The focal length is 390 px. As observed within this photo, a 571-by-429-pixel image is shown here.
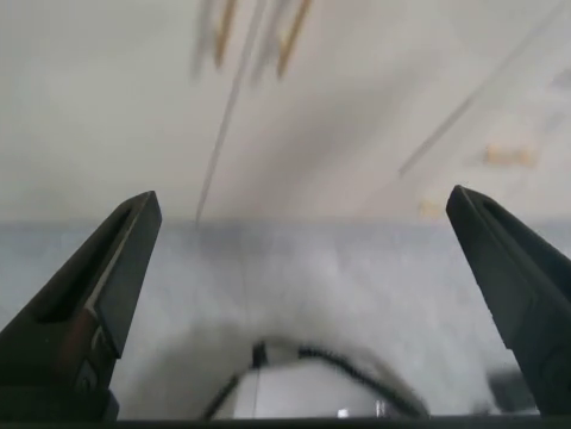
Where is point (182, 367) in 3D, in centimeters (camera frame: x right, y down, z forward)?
(-21.0, 31.1, 77.9)

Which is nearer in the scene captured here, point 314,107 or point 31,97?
point 31,97

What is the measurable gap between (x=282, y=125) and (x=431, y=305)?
2.466ft

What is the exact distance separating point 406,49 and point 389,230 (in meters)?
0.719

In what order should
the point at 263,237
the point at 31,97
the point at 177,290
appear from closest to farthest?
the point at 31,97 → the point at 177,290 → the point at 263,237

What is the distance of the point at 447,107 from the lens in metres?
0.657

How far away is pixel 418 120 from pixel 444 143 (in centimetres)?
11.3

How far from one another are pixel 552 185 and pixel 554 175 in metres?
0.062

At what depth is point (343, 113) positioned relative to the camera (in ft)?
2.024

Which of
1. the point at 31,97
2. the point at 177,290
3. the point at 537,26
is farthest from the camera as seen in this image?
the point at 177,290

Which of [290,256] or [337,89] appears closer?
[337,89]

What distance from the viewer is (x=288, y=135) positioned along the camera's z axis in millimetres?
635

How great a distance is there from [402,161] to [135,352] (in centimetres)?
65.4

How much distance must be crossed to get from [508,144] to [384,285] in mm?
467

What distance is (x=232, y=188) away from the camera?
0.748m

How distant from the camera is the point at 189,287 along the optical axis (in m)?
0.869

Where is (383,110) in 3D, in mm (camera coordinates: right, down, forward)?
(156, -167, 628)

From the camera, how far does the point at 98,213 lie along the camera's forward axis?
72.7 cm

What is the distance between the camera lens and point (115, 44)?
431mm

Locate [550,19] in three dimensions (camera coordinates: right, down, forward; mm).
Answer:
(355, -261, 529)

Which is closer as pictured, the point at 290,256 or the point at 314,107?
the point at 314,107

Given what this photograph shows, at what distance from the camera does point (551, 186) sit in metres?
1.059

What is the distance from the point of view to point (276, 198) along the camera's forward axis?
81.5 centimetres
